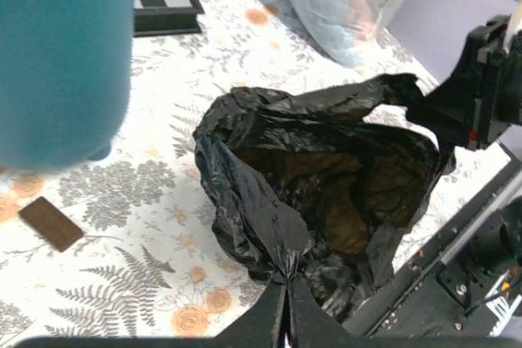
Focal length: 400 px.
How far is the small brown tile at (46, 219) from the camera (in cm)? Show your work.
Real span ~ 6.4 cm
Opposite edges: (28, 204), (73, 243)
Span in pixels = sqrt((73 - 28)**2 + (243 - 204)**2) = 60 px
Depth = focal length * real span / span in pixels = 400 * 6.4 / 60 = 42.7 cm
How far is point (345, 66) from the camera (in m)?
0.69
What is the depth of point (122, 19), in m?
0.34
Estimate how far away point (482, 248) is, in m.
0.57
